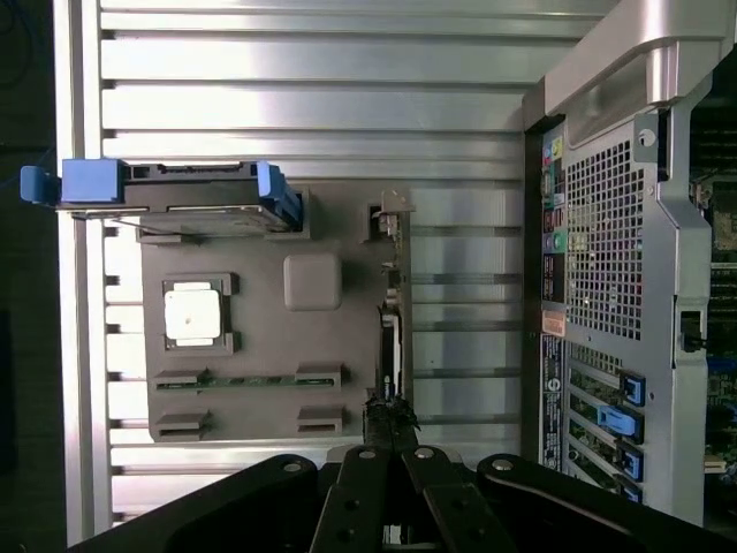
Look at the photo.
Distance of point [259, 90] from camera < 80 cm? Yes.
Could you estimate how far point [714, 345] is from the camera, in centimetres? Roughly 37 cm.
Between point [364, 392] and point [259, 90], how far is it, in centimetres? Roughly 26 cm.
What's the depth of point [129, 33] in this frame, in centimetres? Roughly 37 cm.
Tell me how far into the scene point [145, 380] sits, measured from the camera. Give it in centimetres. Roughly 38 cm.
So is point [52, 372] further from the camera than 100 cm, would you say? Yes.
